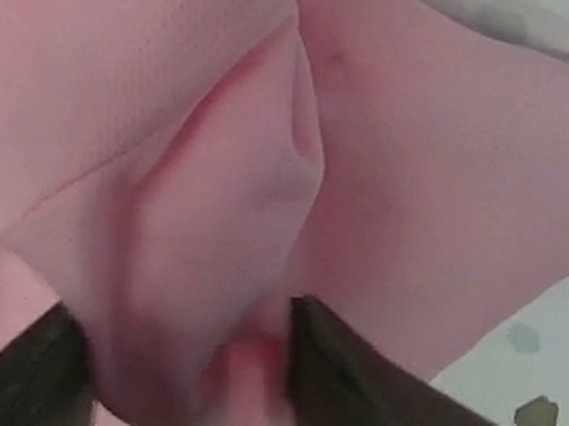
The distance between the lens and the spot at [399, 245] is 18 centimeters.
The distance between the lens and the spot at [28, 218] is 12 centimeters.
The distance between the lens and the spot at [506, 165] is 17 centimeters.
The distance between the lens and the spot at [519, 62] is 17 centimeters.
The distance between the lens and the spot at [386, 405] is 9 centimeters.
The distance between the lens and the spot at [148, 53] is 12 centimeters.
